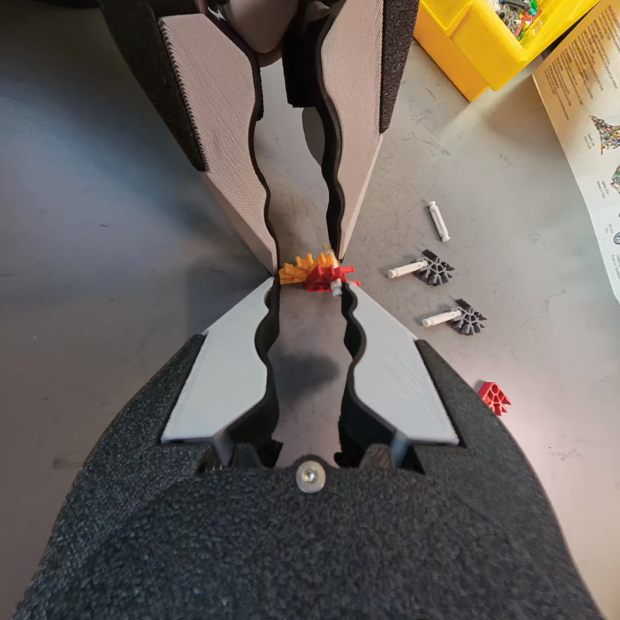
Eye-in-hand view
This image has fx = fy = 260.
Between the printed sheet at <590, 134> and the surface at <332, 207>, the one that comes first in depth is the surface at <332, 207>.
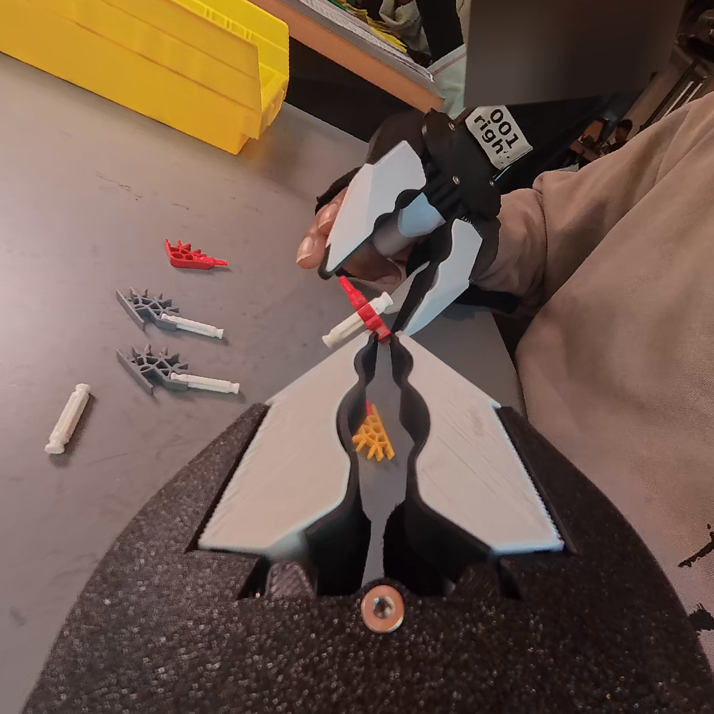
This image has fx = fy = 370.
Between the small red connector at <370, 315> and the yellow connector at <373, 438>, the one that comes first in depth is the small red connector.
